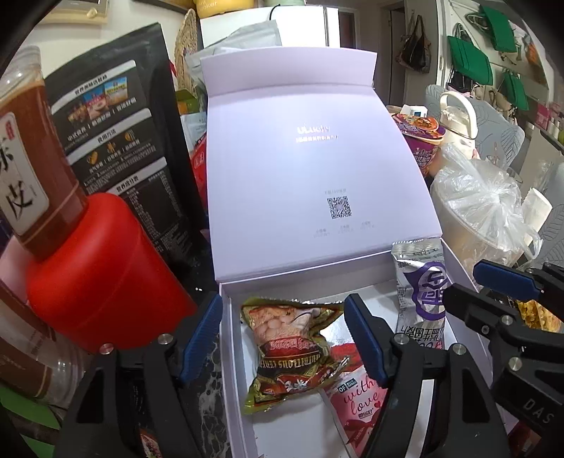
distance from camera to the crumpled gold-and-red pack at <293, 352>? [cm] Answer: 12.2
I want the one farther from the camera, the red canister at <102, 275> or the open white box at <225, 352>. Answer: open white box
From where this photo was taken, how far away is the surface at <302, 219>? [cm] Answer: 17.7
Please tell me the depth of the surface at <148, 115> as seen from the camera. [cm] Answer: 13.6
